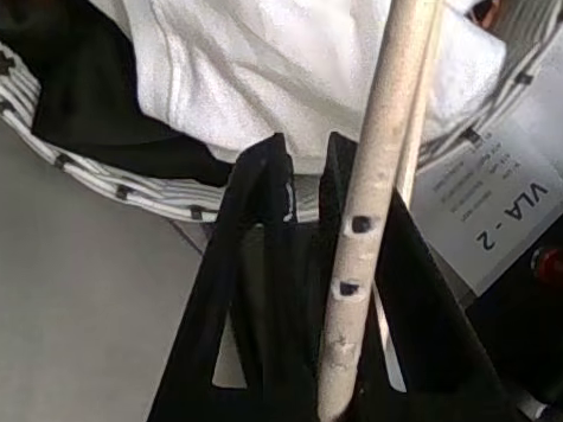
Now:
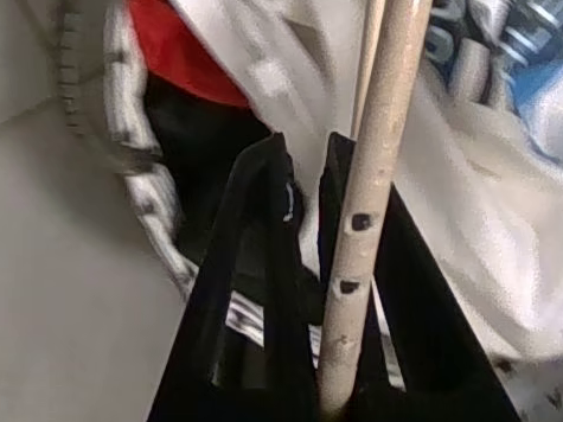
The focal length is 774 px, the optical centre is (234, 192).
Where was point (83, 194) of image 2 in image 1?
hidden
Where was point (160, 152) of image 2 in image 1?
[13, 55]
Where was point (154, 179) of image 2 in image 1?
[6, 79]
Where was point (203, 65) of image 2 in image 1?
out of view
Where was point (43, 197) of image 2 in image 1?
[9, 159]
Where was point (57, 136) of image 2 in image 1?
hidden
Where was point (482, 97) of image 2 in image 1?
out of view
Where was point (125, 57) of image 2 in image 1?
out of view
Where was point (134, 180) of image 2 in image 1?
out of view
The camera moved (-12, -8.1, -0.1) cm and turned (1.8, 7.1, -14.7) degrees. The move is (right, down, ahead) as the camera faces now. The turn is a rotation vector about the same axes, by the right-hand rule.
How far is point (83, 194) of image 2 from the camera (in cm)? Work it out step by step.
In image 1: hidden, so can't triangulate
Depth ≈ 74.2 cm
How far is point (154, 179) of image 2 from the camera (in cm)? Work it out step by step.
In image 1: (6, 79)
Lens distortion: small
Corrected for the turn = (6, 79) rotated by (-1.8, -7.1, 14.7) degrees = (-65, 31)
Parallax in x = -65 − 154 = -219 px
Pixels from centre = -65 − 234 = -299 px
Depth = (focal length × move right − pixels from centre × move ahead) / parallax = (774 × (-12) − (-299) × (-0.1)) / (-219) = (-9288 − 29.9) / (-219) = -9317.9 / (-219) = 42.5 cm
